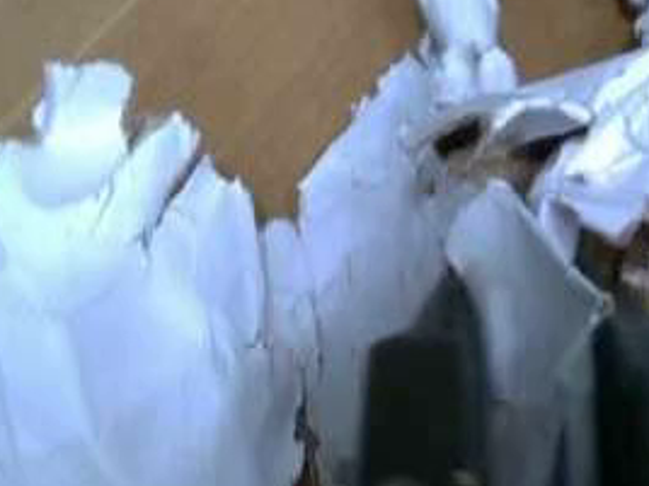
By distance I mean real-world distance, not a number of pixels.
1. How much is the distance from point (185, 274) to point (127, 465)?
about 0.026 m
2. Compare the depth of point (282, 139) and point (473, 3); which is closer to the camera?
point (473, 3)
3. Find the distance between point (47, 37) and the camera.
about 0.226 m
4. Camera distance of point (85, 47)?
about 0.222 m
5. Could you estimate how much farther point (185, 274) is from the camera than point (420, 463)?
about 0.048 m
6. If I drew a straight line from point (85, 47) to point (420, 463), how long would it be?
about 0.160 m
